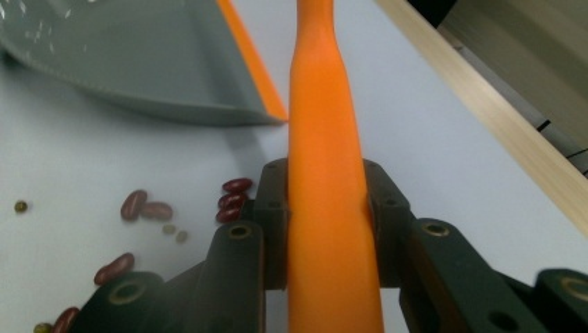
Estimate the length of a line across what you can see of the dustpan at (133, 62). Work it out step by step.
Physical span ≈ 13.9 cm
Edge pixels: (21, 62), (260, 62)
Span in the image = 260 − 21 = 239 px
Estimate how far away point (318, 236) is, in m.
0.075
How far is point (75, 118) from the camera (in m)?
0.168
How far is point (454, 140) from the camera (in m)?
0.231
